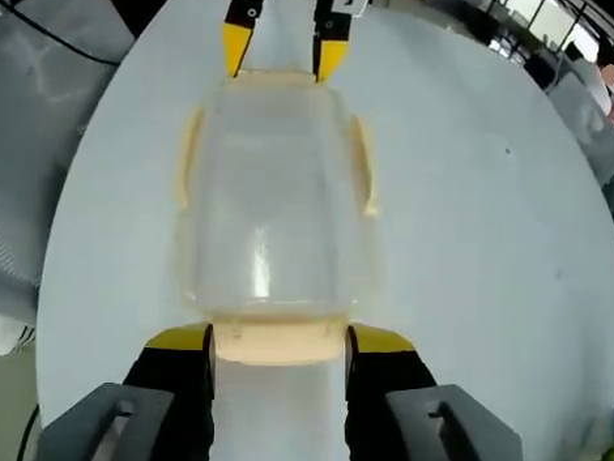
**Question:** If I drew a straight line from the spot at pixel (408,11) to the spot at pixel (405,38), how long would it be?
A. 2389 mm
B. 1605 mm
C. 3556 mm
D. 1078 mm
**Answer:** C. 3556 mm

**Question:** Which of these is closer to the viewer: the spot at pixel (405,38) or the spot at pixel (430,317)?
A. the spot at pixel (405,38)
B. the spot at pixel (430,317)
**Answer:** B. the spot at pixel (430,317)

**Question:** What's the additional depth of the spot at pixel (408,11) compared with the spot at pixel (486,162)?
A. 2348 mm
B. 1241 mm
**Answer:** A. 2348 mm

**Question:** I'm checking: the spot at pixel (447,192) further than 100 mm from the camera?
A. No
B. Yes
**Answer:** B. Yes

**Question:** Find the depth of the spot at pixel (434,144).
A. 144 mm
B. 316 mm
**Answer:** B. 316 mm

